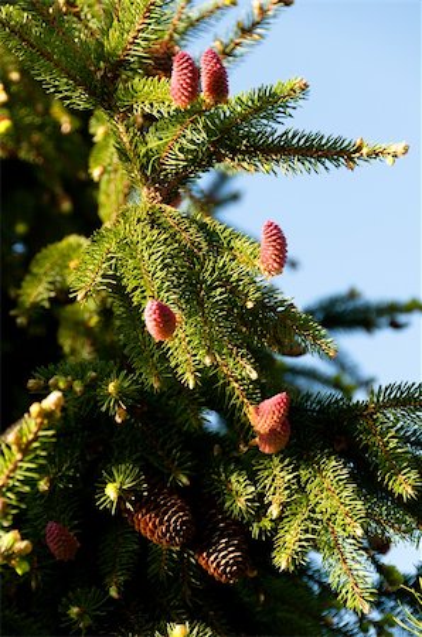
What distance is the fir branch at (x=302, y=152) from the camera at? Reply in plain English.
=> That's 4.0 feet.
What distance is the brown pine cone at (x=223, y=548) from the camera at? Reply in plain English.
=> That's 4.0 feet.
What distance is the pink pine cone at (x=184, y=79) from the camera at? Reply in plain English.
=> That's 3.9 feet.
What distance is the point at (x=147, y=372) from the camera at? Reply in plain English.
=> That's 4.0 feet.
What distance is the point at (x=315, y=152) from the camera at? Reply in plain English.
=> That's 4.0 feet.
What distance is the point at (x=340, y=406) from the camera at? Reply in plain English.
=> That's 4.1 feet.
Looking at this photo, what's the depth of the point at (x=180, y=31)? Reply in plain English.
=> The camera is 4.8 feet from the point at (x=180, y=31).
